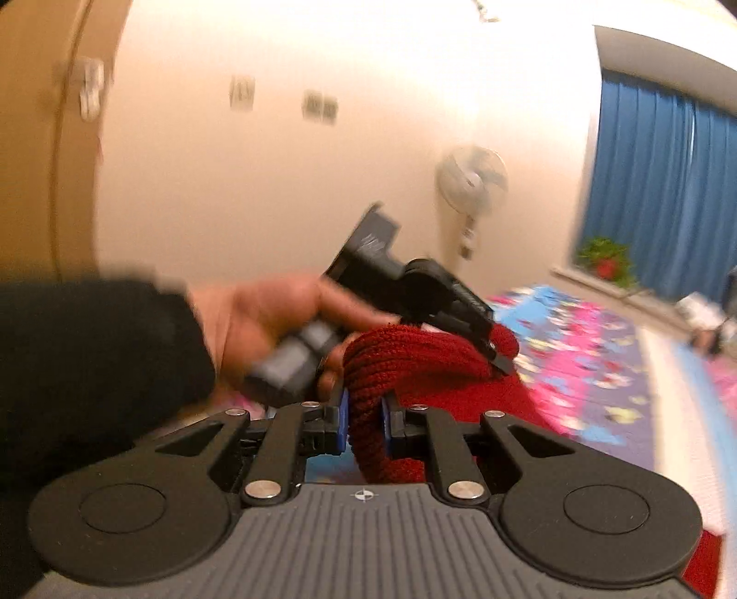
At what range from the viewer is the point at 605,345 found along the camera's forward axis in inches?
36.00

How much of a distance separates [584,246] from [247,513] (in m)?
2.49

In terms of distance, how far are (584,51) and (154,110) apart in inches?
96.04

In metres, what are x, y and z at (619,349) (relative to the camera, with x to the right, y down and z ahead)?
(0.823, 0.135, 0.898)

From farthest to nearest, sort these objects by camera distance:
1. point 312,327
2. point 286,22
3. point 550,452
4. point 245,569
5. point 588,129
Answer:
point 588,129 > point 286,22 > point 312,327 > point 550,452 > point 245,569

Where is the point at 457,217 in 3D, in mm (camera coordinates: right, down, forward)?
(596, -597, 2164)

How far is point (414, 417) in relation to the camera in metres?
0.10

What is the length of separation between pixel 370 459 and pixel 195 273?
3.966 feet

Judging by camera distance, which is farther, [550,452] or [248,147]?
[248,147]

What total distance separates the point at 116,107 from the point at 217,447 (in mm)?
1161

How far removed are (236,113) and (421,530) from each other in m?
1.29

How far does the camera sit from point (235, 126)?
103.0 cm

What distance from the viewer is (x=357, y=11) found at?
3.644 feet

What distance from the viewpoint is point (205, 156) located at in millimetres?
1003

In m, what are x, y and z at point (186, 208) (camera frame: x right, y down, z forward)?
(-0.614, -0.339, 1.032)

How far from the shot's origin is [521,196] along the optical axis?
2.00 metres

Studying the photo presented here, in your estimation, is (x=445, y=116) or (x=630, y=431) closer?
(x=630, y=431)

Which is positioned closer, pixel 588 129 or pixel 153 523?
pixel 153 523

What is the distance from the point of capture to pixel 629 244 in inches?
80.22

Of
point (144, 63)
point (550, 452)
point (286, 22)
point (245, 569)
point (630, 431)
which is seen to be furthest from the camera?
point (286, 22)

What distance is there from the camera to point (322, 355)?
0.23m

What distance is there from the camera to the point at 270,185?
1236 millimetres

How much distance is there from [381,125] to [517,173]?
1022 mm
